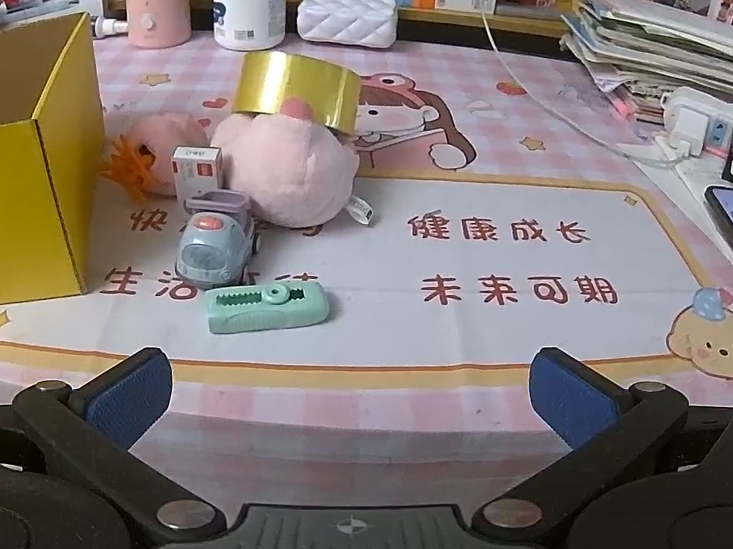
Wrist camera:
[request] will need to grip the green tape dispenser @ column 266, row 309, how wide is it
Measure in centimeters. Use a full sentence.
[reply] The width across the green tape dispenser @ column 266, row 309 works out to 2.5 cm.
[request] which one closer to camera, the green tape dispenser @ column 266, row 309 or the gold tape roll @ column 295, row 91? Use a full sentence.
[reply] In this photo, of the green tape dispenser @ column 266, row 309 and the gold tape roll @ column 295, row 91, the one closer to the camera is the green tape dispenser.
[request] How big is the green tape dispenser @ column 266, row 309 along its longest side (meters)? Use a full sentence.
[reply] Measured along its longest side, the green tape dispenser @ column 266, row 309 is about 0.070 m.
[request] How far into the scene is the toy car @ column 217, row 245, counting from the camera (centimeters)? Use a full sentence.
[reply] The camera is separated from the toy car @ column 217, row 245 by 31.0 cm.
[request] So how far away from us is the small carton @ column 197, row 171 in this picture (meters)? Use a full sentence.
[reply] The camera sees the small carton @ column 197, row 171 at a depth of 0.353 m.
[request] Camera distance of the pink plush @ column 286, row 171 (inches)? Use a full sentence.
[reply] Measured from the camera, the pink plush @ column 286, row 171 is 13.4 in away.
